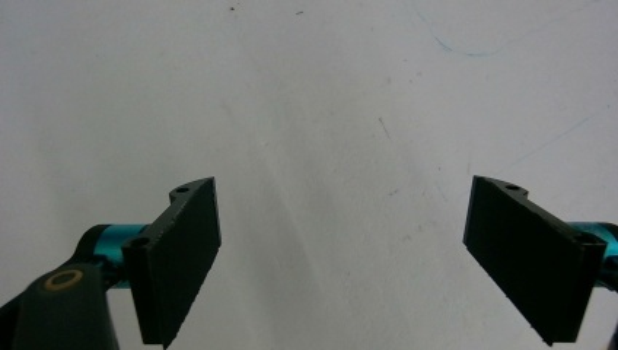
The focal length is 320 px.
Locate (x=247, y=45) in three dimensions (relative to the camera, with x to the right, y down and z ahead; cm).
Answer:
(-3.7, -7.8, 19.3)

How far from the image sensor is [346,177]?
189 millimetres

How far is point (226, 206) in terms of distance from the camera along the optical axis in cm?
17.7

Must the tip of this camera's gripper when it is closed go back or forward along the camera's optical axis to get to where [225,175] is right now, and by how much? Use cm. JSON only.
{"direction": "forward", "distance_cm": 6.7}

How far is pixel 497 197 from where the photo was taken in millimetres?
88

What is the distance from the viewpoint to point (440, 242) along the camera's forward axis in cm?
19.2

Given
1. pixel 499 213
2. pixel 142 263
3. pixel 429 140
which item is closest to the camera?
pixel 142 263

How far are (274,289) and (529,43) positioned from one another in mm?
242

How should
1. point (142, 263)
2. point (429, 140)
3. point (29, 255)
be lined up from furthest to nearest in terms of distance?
point (429, 140), point (29, 255), point (142, 263)

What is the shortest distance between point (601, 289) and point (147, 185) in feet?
0.94

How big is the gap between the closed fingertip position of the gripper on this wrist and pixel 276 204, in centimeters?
7.5

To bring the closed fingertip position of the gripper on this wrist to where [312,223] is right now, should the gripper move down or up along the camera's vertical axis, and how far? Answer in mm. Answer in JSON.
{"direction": "down", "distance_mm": 22}

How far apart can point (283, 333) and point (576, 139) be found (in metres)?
0.23

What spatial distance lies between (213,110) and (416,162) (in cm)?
12.7

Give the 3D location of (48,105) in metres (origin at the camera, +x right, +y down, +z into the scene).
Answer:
(-0.141, -0.037, 0.171)

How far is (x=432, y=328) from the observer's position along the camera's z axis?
0.18m

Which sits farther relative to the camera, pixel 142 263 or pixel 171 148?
pixel 171 148

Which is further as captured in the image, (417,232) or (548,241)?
(417,232)

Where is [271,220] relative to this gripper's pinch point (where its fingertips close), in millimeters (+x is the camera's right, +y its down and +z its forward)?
(-30, 20, 67)

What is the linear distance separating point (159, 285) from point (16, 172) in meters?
0.16

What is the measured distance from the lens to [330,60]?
7.86 inches

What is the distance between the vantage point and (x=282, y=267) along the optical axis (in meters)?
0.18

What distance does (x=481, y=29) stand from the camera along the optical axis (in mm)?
220

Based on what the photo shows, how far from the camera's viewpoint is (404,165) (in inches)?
7.72

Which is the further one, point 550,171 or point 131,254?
point 550,171

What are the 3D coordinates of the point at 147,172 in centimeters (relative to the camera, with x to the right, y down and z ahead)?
(-8.8, -0.1, 17.3)

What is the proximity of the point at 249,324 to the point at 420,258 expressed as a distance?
104mm
